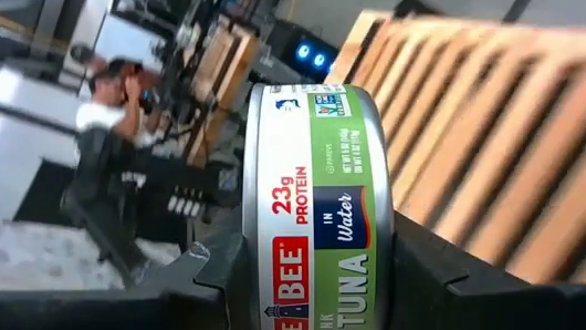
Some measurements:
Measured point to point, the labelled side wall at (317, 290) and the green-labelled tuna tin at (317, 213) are 0.018 m apart.
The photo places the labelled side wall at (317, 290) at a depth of 0.082 m.
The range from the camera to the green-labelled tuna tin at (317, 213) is 0.080 m.
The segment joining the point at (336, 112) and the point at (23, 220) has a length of 4.660 m.
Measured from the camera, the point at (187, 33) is 2.132 m away.
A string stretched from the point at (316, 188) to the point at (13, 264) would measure 4.301 m.
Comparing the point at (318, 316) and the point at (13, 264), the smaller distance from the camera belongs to the point at (318, 316).
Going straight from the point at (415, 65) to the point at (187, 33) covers 2.082 m.
